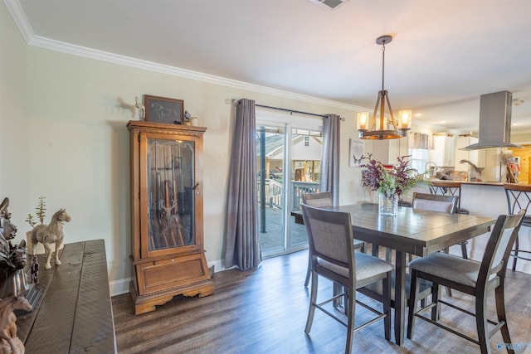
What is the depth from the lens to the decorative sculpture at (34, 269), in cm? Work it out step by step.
Edges: (34, 255), (34, 283)
Real size parallel to the image plane ≈ 14.2 cm
Size in the image = 283 - 255 = 28 px
Focal length ≈ 260 px
Distance = focal length · real size / size in the image = 260 · 14.2 / 28 = 131.9 cm
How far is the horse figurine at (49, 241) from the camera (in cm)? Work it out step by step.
Edges: (61, 208), (47, 269)
Real size parallel to the image plane ≈ 36.9 cm
Size in the image = √((61 - 47)² + (269 - 208)²) = 63 px
Distance = focal length · real size / size in the image = 260 · 36.9 / 63 = 152.3 cm
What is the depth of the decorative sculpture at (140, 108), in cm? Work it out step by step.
Edges: (136, 96), (143, 120)
Real size parallel to the image plane ≈ 25.8 cm
Size in the image = √((143 - 136)² + (120 - 96)²) = 25 px
Distance = focal length · real size / size in the image = 260 · 25.8 / 25 = 268.3 cm
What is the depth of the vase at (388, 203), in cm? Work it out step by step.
Edges: (382, 193), (382, 215)
Real size parallel to the image plane ≈ 22.6 cm
Size in the image = 215 - 193 = 22 px
Distance = focal length · real size / size in the image = 260 · 22.6 / 22 = 267.1 cm
